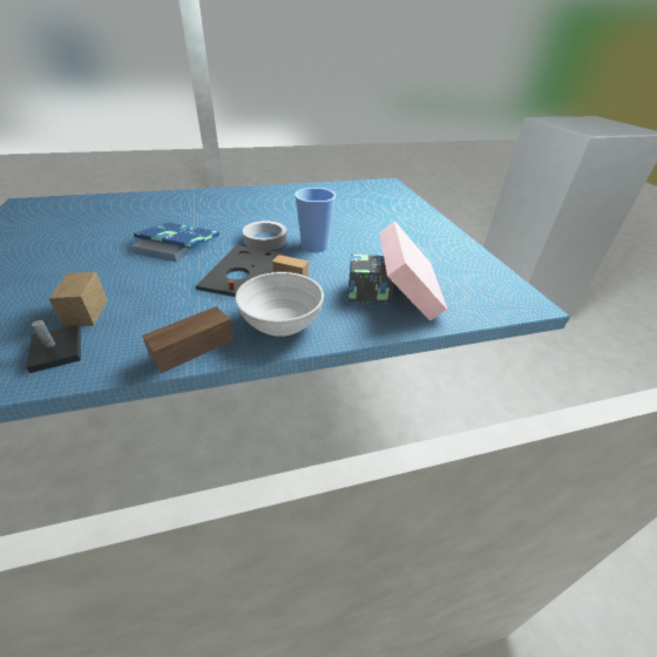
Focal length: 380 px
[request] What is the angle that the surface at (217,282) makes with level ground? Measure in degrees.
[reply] 0 deg
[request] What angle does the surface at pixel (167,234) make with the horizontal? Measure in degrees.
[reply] 9 deg
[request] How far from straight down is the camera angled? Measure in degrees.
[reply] 51 deg
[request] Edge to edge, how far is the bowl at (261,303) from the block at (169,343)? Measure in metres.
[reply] 0.018 m
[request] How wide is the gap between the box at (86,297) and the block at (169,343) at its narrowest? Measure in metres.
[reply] 0.127 m
